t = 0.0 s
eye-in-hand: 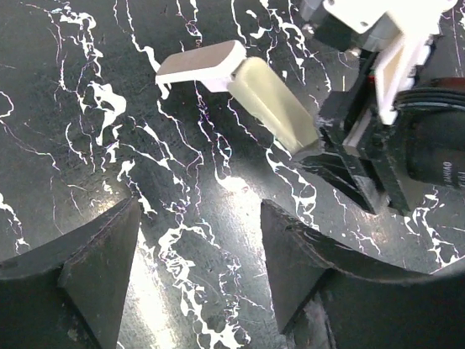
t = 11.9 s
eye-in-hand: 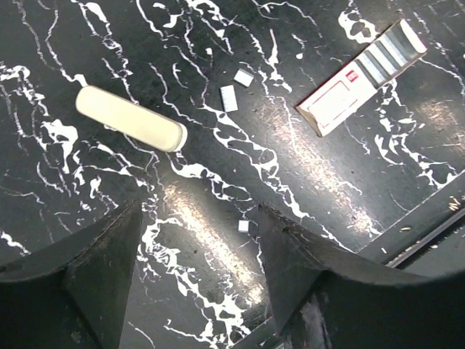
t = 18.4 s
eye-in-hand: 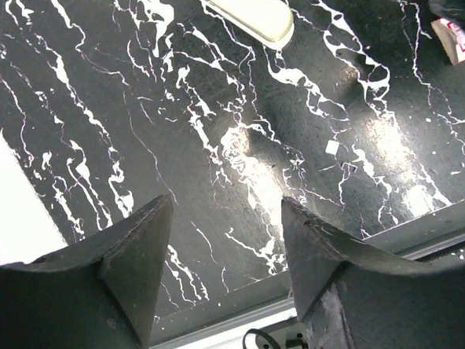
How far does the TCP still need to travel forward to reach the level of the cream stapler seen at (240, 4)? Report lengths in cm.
about 16.5 centimeters
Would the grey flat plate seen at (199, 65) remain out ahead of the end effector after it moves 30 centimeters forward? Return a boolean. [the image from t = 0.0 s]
false
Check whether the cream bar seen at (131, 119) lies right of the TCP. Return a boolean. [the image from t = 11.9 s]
false
